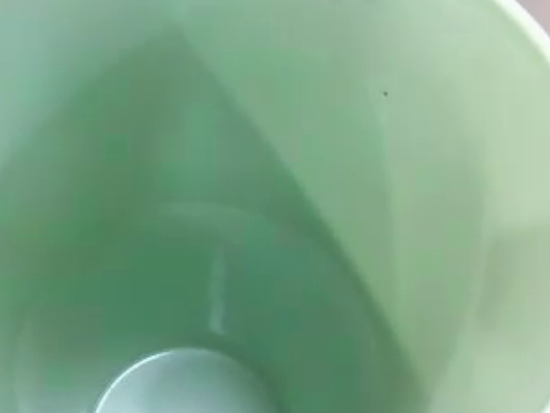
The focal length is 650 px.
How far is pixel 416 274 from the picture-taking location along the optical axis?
5.10 inches

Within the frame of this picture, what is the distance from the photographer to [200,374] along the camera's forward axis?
0.592 feet

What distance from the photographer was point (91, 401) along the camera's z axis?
0.17m

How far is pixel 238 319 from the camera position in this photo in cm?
17.4

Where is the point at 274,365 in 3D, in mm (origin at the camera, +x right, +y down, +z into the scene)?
(1, 44, 176)

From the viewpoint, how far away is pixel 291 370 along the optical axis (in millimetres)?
172

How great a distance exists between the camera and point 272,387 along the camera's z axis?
0.585 feet

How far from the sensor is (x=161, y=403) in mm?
175

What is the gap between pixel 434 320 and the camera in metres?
0.12

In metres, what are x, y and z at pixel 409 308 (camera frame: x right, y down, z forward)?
(0.028, 0.021, 0.132)

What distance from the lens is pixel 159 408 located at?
0.17 metres

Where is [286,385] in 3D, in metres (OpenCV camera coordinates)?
(0.004, 0.049, 0.175)
